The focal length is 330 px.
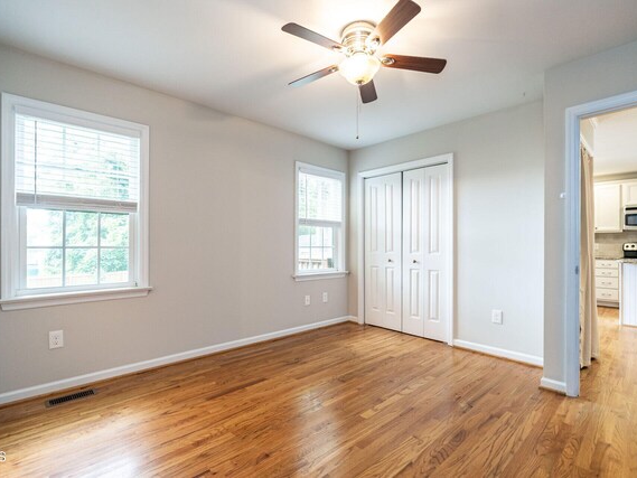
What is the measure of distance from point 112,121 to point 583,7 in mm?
3453

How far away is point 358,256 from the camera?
4.78 metres

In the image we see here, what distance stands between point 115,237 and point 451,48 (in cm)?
308

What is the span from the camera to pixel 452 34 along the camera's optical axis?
216 centimetres

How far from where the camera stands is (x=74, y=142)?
272cm

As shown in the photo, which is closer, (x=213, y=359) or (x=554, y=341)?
(x=554, y=341)

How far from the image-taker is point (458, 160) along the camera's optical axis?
371 cm

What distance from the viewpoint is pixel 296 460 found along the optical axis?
5.87 feet

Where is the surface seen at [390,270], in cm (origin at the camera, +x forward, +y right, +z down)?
(445, 97, 42)

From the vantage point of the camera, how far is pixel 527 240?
3.18 metres

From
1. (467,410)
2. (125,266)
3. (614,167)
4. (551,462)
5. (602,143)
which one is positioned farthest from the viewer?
(614,167)

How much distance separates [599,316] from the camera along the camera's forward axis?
17.3 ft

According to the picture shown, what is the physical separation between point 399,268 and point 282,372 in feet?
6.82

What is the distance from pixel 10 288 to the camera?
8.01 ft

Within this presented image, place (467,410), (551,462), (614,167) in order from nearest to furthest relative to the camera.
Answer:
(551,462), (467,410), (614,167)

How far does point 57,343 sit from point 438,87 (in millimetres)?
3746

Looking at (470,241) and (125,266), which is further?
(470,241)

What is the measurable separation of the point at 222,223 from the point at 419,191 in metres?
2.37

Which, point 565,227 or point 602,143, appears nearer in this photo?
point 565,227

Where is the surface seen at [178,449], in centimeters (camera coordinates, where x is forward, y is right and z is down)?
(190, -79, 119)

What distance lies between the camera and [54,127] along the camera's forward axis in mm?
2642

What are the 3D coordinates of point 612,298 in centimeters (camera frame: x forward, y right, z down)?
(588, 535, 108)

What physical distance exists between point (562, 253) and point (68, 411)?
3743 millimetres
